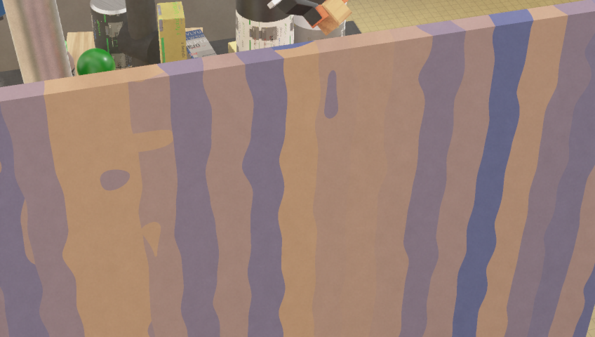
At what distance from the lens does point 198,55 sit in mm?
1701

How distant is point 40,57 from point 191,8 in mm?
955

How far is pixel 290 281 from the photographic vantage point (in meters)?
1.067

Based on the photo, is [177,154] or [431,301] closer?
[177,154]

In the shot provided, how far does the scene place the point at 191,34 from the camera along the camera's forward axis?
174.8cm

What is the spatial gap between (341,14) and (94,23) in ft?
2.033

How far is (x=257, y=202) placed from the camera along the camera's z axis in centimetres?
99.0

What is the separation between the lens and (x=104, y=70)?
5.480 ft

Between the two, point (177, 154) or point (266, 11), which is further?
point (266, 11)

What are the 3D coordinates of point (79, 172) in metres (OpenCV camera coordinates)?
(-0.184, 0.003, 0.908)

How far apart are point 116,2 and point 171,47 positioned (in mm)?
238

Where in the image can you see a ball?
(95, 62)

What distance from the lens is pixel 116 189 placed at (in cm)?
93.1

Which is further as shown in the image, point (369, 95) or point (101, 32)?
point (101, 32)

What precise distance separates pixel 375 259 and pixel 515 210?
6.06 inches

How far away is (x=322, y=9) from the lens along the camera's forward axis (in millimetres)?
1199

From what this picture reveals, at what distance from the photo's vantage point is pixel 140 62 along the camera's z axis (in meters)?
1.613

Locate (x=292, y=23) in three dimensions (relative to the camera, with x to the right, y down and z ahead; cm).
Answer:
(-0.7, -21.8, 161.0)
